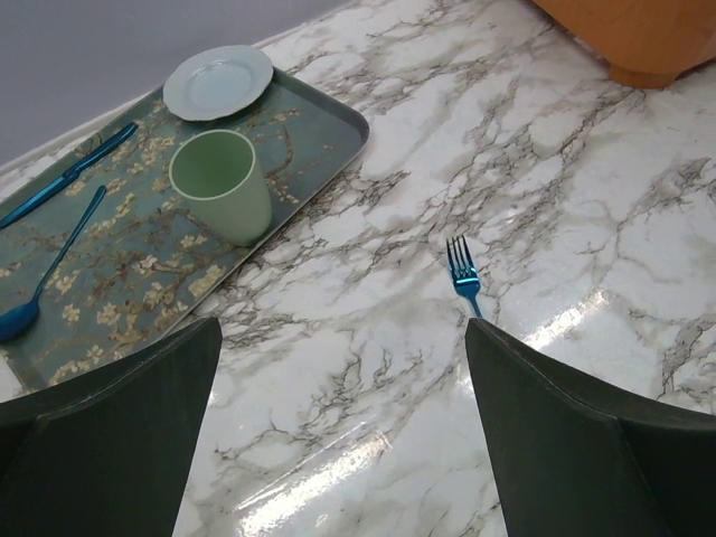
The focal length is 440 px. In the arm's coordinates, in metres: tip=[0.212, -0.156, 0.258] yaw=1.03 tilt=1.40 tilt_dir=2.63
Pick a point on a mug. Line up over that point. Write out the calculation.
Mug: pixel (215, 170)
Spot straight below the gripper: (392, 443)
Gap right in the picture: about -0.157 m
Gap up in the picture: about 0.240 m
Picture right, in the arm's axes = (cos(yaw), sin(yaw)) = (cos(1.03), sin(1.03)) = (0.515, 0.857)
Picture up, in the arm's axes = (-sin(yaw), cos(yaw)) = (-0.857, 0.515)
Move = gap right * picture right + gap up * picture up = -0.157 * (0.515, 0.857) + 0.240 * (-0.857, 0.515) = (-0.287, -0.011) m
New position = tip + move = (0.212, -0.156) + (-0.287, -0.011) = (-0.075, -0.167) m
Length of the move = sqrt((-0.287)^2 + (-0.011)^2) = 0.287 m
Lined up to begin with (within 0.02 m)? 0.287 >= 0.02, so no
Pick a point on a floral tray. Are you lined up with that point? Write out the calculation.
Floral tray: pixel (145, 262)
Spot straight below the gripper: (392, 443)
Gap right in the picture: about -0.260 m
Gap up in the picture: about 0.188 m
Picture right, in the arm's axes = (cos(yaw), sin(yaw)) = (cos(1.03), sin(1.03)) = (0.515, 0.857)
Picture up, in the arm's axes = (-sin(yaw), cos(yaw)) = (-0.857, 0.515)
Move = gap right * picture right + gap up * picture up = -0.260 * (0.515, 0.857) + 0.188 * (-0.857, 0.515) = (-0.295, -0.126) m
New position = tip + move = (0.212, -0.156) + (-0.295, -0.126) = (-0.083, -0.282) m
Length of the move = sqrt((-0.295)^2 + (-0.126)^2) = 0.321 m
Lined up (within 0.02 m)? 0.321 >= 0.02, so no
